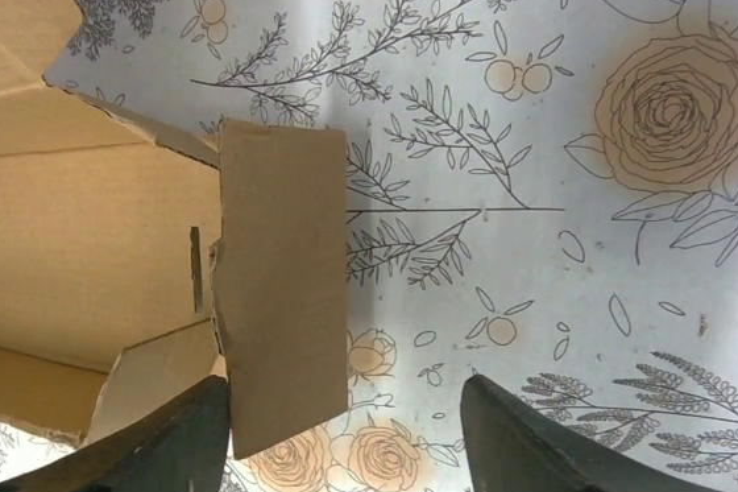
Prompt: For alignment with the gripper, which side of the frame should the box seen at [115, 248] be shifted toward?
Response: Right.

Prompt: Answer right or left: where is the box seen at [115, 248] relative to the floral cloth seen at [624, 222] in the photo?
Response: Left.

